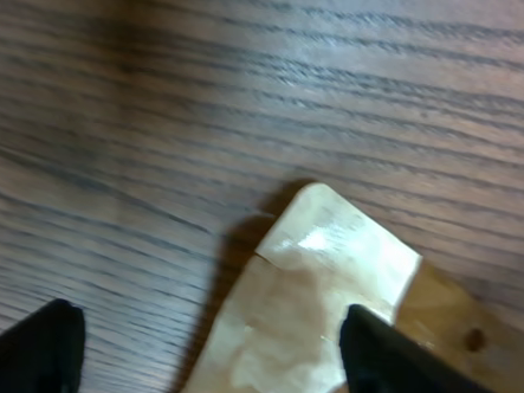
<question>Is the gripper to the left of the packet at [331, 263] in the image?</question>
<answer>yes</answer>
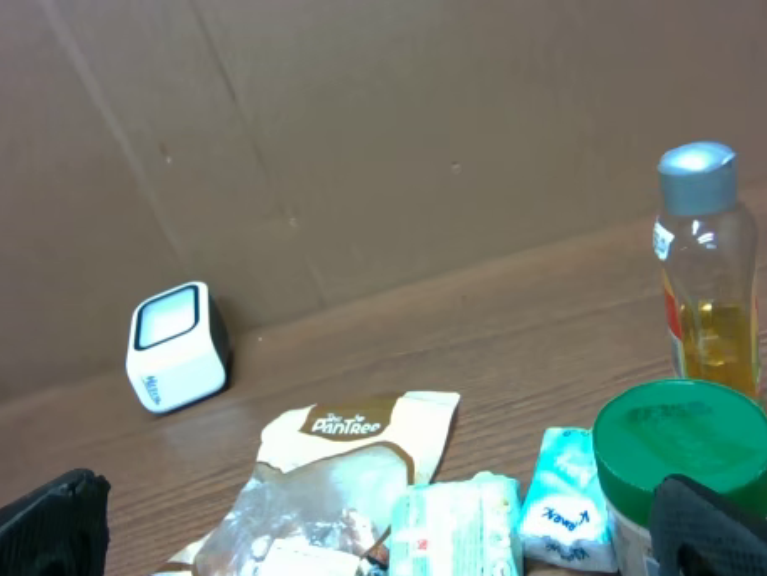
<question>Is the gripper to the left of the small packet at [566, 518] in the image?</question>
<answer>yes</answer>
